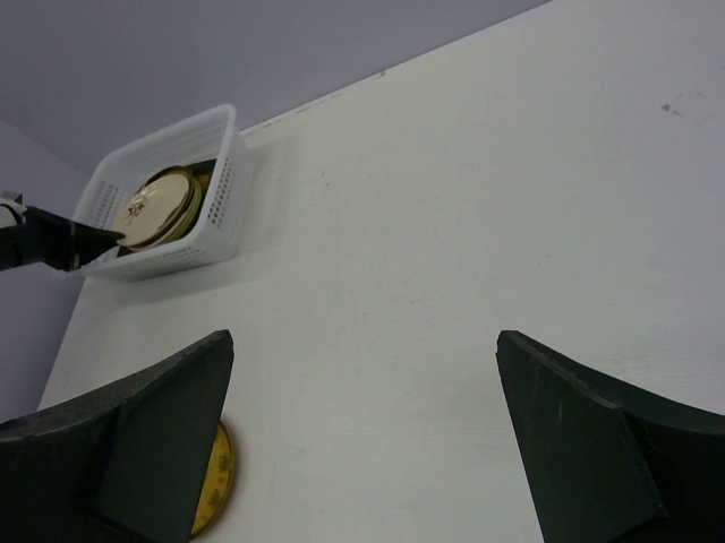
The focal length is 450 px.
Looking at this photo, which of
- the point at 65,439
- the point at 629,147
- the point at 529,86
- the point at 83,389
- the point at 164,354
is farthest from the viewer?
the point at 83,389

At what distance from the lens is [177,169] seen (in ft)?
2.494

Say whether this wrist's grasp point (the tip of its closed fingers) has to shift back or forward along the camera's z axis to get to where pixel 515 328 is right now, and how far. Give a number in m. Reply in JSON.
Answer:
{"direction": "forward", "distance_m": 0.289}

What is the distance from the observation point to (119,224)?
30.42 inches

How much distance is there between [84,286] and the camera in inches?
33.84

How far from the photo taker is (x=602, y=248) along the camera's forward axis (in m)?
0.432

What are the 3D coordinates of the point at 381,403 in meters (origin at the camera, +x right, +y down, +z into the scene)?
(0.014, 0.136, 0.469)

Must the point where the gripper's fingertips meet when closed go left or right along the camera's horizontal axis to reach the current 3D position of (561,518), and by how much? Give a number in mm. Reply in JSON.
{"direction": "right", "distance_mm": 47}

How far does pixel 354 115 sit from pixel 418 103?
11.1 cm

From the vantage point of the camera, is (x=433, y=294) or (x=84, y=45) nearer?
(x=433, y=294)

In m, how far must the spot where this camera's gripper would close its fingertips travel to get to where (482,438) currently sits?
0.307

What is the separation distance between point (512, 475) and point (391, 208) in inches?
13.40

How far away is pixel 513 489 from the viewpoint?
0.377 m

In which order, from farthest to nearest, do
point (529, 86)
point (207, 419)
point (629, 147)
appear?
point (529, 86) > point (629, 147) > point (207, 419)

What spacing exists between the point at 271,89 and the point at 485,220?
0.473m

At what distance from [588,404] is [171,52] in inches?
31.85

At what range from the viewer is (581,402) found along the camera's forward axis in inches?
3.59

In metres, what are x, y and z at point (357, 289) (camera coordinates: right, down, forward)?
(-0.013, 0.018, 0.549)

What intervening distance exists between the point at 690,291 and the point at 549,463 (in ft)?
1.188

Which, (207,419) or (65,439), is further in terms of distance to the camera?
(207,419)

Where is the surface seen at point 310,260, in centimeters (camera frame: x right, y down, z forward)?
(-7.7, -1.9, 60.7)

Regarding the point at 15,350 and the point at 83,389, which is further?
the point at 15,350

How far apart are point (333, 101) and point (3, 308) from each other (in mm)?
679

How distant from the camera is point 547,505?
110mm

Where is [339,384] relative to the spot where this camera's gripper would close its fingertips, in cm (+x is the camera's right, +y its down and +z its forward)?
(-3.0, 10.0, 35.4)

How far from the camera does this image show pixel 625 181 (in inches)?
17.73

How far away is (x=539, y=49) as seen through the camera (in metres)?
0.584
